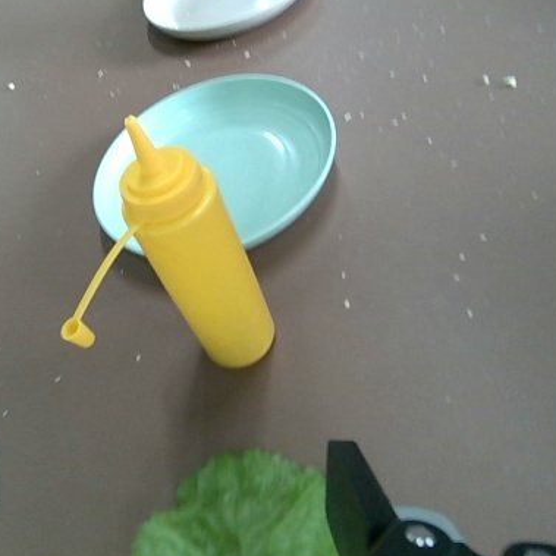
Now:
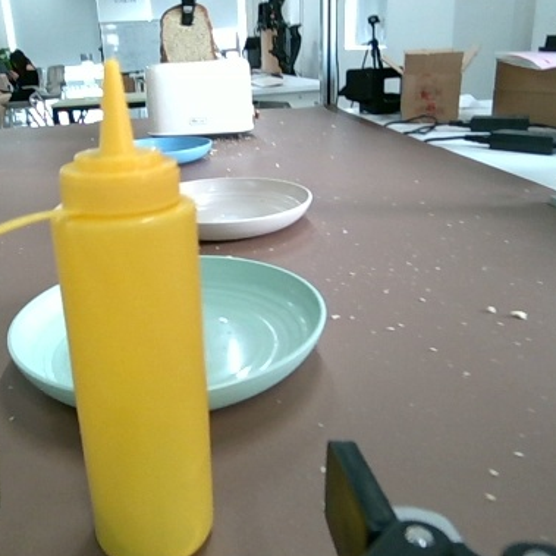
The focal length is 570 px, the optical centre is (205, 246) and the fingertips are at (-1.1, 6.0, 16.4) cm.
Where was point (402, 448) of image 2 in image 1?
[399, 246]
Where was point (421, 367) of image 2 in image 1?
[418, 163]
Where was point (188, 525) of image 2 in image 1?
[259, 341]
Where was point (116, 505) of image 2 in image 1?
[214, 344]
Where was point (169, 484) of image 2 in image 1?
[243, 328]
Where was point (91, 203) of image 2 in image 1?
[151, 217]
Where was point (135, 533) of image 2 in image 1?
[228, 353]
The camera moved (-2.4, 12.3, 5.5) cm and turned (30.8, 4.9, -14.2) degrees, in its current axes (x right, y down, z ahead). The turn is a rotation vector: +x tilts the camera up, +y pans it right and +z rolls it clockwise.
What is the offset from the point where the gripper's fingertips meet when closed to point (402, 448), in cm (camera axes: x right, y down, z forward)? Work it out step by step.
Same point in image 1: (399, 246)
Lens distortion: small
With the camera's turn undone = (399, 246) rotated by (-30.8, -4.9, 14.2) degrees = (327, 632)
Parallax in y = 632 − 448 = 184 px
Pixels from centre = 632 − 246 = 386 px
Depth = (focal length × move down − pixels from centre × move ahead) ÷ parallax = (570 × 12.3 − 386 × 5.5) ÷ 184 = (7011 − 2123) ÷ 184 = 4888 ÷ 184 = 26.6 cm
Right of the camera = (x − centre x) × depth ÷ focal length = (402 − 205) × 26.6 ÷ 570 = 9.2 cm
Down from the camera = (y − centre y) × depth ÷ focal length = (448 − 246) × 26.6 ÷ 570 = 9.4 cm
Offset = (right, down, depth) − fingertips = (9.2, 9.4, 26.6) − (-1.1, 6.0, 16.4) = (10.3, 3.4, 10.2) cm
If I closed now, would that point be between the fingertips? no
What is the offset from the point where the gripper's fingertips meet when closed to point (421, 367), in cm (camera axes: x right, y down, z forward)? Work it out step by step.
Same point in image 1: (418, 163)
Lens distortion: small
With the camera's turn undone = (418, 163) rotated by (-30.8, -4.9, 14.2) degrees = (355, 532)
Parallax in y = 532 − 367 = 165 px
Pixels from centre = 532 − 246 = 286 px
Depth = (focal length × move down − pixels from centre × move ahead) ÷ parallax = (570 × 12.3 − 286 × 5.5) ÷ 165 = (7011 − 1573) ÷ 165 = 5438 ÷ 165 = 33.0 cm
Right of the camera = (x − centre x) × depth ÷ focal length = (421 − 205) × 33.0 ÷ 570 = 12.5 cm
Down from the camera = (y − centre y) × depth ÷ focal length = (367 − 246) × 33.0 ÷ 570 = 7.0 cm
Offset = (right, down, depth) − fingertips = (12.5, 7.0, 33.0) − (-1.1, 6.0, 16.4) = (13.6, 1.0, 16.6) cm
If I closed now, would that point be between the fingertips? no
